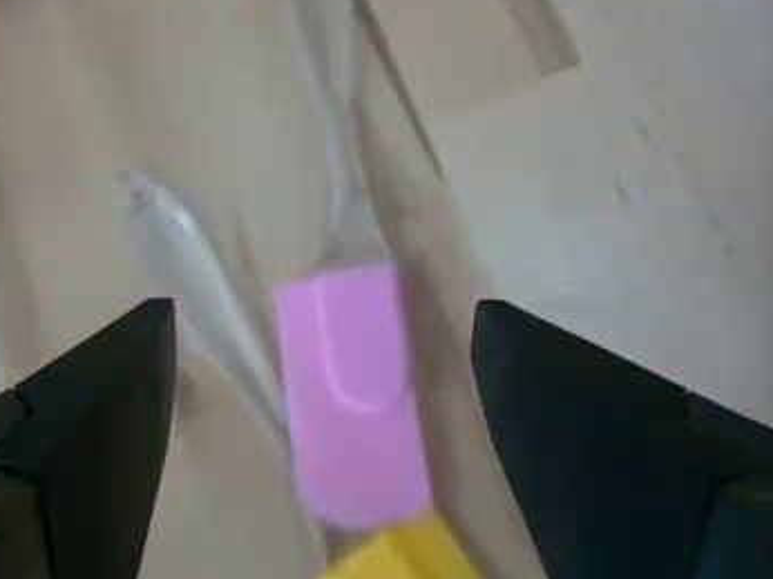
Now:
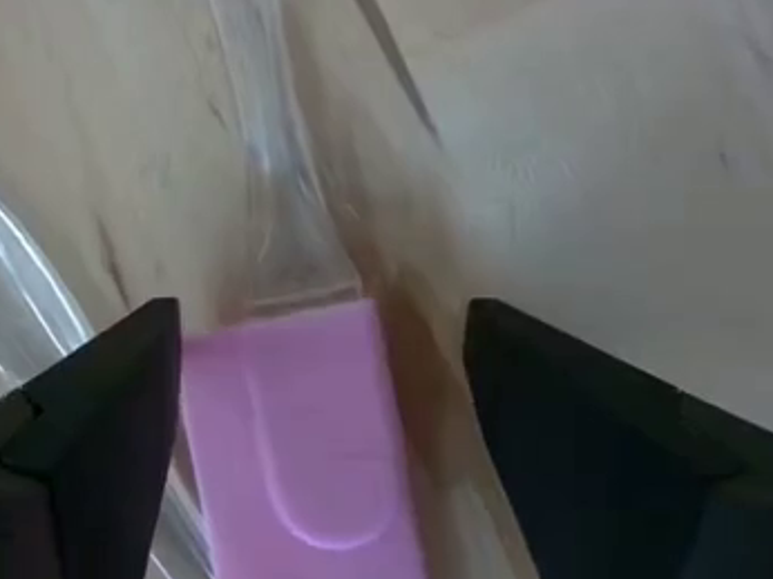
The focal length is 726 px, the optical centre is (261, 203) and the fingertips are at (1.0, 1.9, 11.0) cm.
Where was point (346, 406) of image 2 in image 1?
[376, 323]
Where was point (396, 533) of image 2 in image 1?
[405, 404]
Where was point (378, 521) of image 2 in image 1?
[393, 392]
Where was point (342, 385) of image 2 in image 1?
[373, 311]
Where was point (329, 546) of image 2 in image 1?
[362, 407]
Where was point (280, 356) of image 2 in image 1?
[337, 294]
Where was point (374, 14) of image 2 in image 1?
[406, 100]
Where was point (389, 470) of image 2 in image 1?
[401, 361]
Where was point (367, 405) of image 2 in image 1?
[388, 324]
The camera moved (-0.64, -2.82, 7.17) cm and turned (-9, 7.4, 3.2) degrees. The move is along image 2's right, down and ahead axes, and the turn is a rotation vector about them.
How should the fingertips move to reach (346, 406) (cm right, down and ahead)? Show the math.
Same point in image 1: (376, 323)
Lens distortion: small
With the camera's turn undone = (376, 323) rotated by (9, -7.4, -3.2) degrees = (283, 203)
Disparity in y = 203 − 406 = -203 px
Pixels from centre = 203 − 203 = 0 px
Depth = (focal length × move down − pixels from centre × move ahead) ÷ disparity = (726 × (-2.82) − 0 × 7.17) ÷ (-203) = (-2047.32 − 0) ÷ (-203) = -2047.32 ÷ (-203) = 10.1 cm
Right of the camera = (x − centre x) × depth ÷ focal length = (346 − 261) × 10.1 ÷ 726 = 1.2 cm
Down from the camera = (y − centre y) × depth ÷ focal length = (406 − 203) × 10.1 ÷ 726 = 2.8 cm
Offset = (right, down, depth) − fingertips = (1.2, 2.8, 10.1) − (1.0, 1.9, 11.0) = (0.2, 0.9, -0.9) cm
Would closing now pinch that exact spot? yes
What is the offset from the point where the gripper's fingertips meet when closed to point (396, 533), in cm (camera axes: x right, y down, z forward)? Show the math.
Same point in image 1: (405, 404)
Lens distortion: small
With the camera's turn undone = (405, 404) rotated by (9, -7.4, -3.2) degrees = (314, 278)
Disparity in y = 278 − 533 = -255 px
Pixels from centre = 278 − 203 = 75 px
Depth = (focal length × move down − pixels from centre × move ahead) ÷ disparity = (726 × (-2.82) − 75 × 7.17) ÷ (-255) = (-2047.32 − 537.75) ÷ (-255) = -2585.07 ÷ (-255) = 10.1 cm
Right of the camera = (x − centre x) × depth ÷ focal length = (396 − 261) × 10.1 ÷ 726 = 1.9 cm
Down from the camera = (y − centre y) × depth ÷ focal length = (533 − 203) × 10.1 ÷ 726 = 4.6 cm
Offset = (right, down, depth) − fingertips = (1.9, 4.6, 10.1) − (1.0, 1.9, 11.0) = (0.9, 2.7, -0.9) cm
Would closing now pinch that exact spot? no
